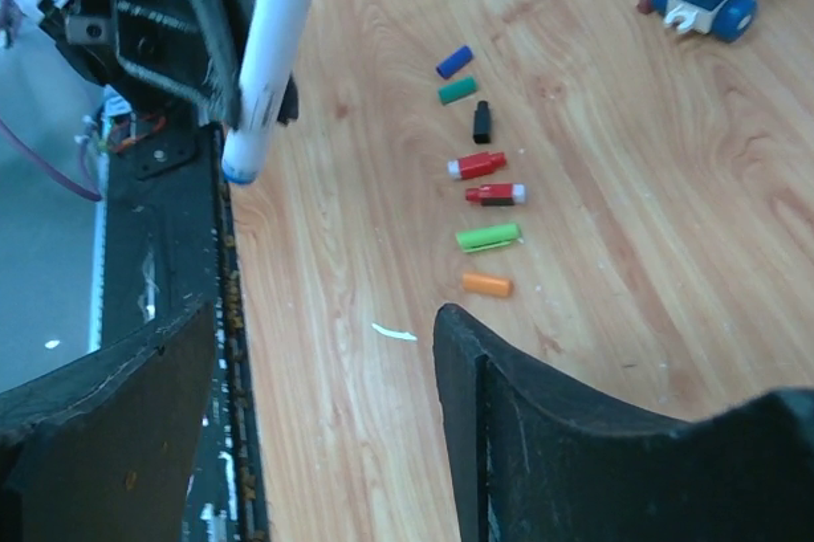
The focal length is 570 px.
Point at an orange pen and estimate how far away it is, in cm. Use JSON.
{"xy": [477, 282], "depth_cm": 37.5}
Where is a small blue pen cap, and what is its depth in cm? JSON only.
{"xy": [458, 60], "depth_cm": 46.3}
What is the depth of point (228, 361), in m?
0.43
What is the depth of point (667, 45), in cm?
40.7
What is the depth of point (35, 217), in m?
0.59
